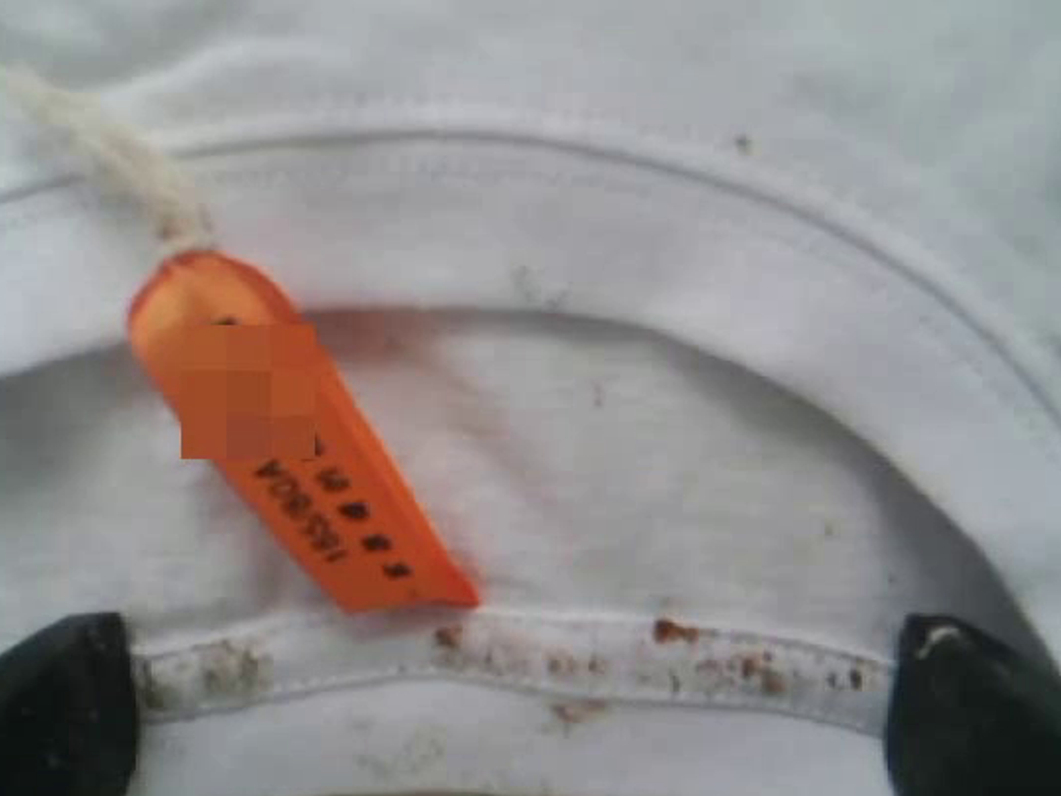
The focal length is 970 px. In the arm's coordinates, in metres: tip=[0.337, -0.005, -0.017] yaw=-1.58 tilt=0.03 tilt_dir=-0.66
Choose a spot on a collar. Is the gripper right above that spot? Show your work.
Collar: at (530, 668)
Going straight down, the gripper lands at: (518, 667)
Error right in the picture ≈ 0.001 m
Error up in the picture ≈ 0.000 m
Picture right, in the arm's axes = (cos(yaw), sin(yaw)) = (cos(-1.58), sin(-1.58)) = (-0.009, -1.000)
Picture up, in the arm's axes = (-sin(yaw), cos(yaw)) = (1.000, -0.009)
Move = error right × picture right + error up × picture up = 0.001 × (-0.009, -1.000) + 0.000 × (1.000, -0.009) = (0.000, -0.001) m
Goal = tip + move = (0.337, -0.005) + (0.000, -0.001) = (0.337, -0.006) m
Length of the move = √(0.000² + (-0.001)²) = 0.001 m
Lined up (within 0.02 m)? 0.001 < 0.02, so yes
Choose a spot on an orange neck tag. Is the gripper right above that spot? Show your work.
Orange neck tag: at (302, 442)
Going straight down, the gripper lands at: (518, 667)
Error right in the picture ≈ -0.024 m
Error up in the picture ≈ 0.034 m
Picture right, in the arm's axes = (cos(yaw), sin(yaw)) = (cos(-1.58), sin(-1.58)) = (-0.009, -1.000)
Picture up, in the arm's axes = (-sin(yaw), cos(yaw)) = (1.000, -0.009)
Move = error right × picture right + error up × picture up = -0.024 × (-0.009, -1.000) + 0.034 × (1.000, -0.009) = (0.034, 0.024) m
Goal = tip + move = (0.337, -0.005) + (0.034, 0.024) = (0.371, 0.019) m
Length of the move = √(0.034² + 0.024²) = 0.042 m
Lined up (within 0.02 m)? 0.042 ≥ 0.02, so no
